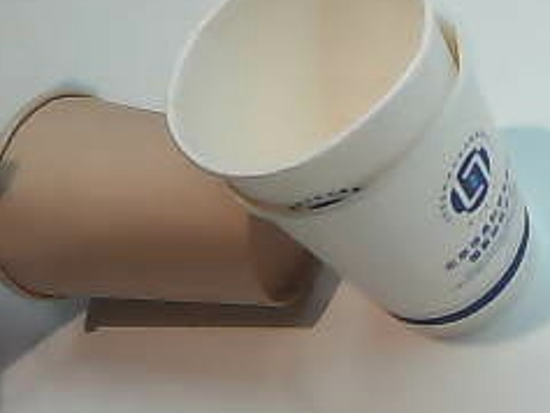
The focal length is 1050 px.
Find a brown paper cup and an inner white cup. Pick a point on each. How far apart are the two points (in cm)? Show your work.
Brown paper cup: pixel (93, 209), depth ≈ 33.5 cm
Inner white cup: pixel (319, 70), depth ≈ 29.7 cm
Offset across the image ≈ 8.6 cm
Depth offset = 33.5 - 29.7 = 3.8 cm
Distance = √(offset across the image² + depth offset²) = √(8.6² + 3.8²) = 9.4 cm
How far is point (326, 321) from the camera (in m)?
0.340
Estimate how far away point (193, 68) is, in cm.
27.2
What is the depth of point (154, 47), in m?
0.478
